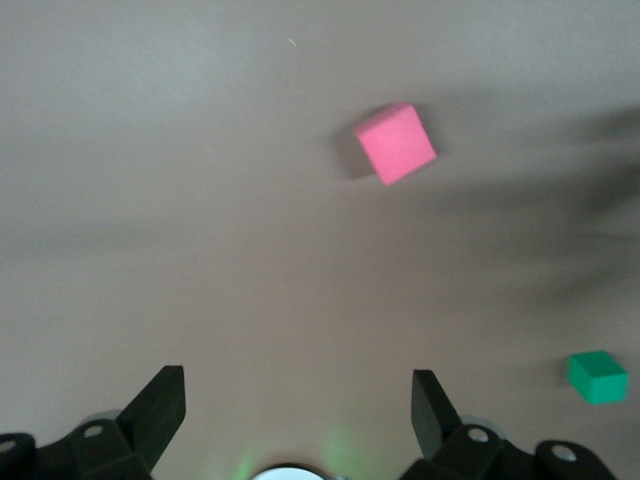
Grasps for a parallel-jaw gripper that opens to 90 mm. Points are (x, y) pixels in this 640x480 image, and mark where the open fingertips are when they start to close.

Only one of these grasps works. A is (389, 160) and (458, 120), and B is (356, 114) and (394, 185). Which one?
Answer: B

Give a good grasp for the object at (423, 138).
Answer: [[359, 161], [426, 120]]

